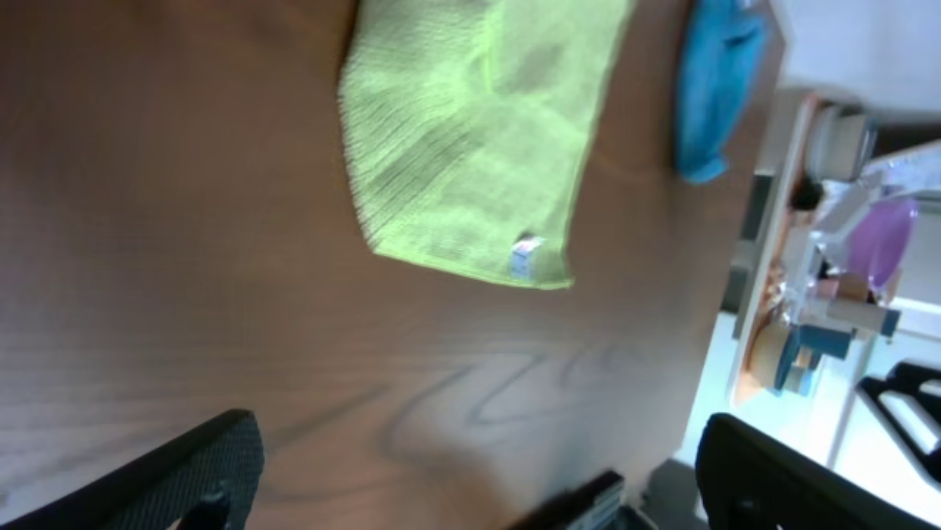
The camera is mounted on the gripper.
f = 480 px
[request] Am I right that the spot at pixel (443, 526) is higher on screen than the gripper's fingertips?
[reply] No
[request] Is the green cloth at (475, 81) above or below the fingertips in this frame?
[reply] Above
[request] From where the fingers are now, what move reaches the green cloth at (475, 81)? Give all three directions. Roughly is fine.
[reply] Right by 0 cm, then up by 4 cm, then forward by 25 cm
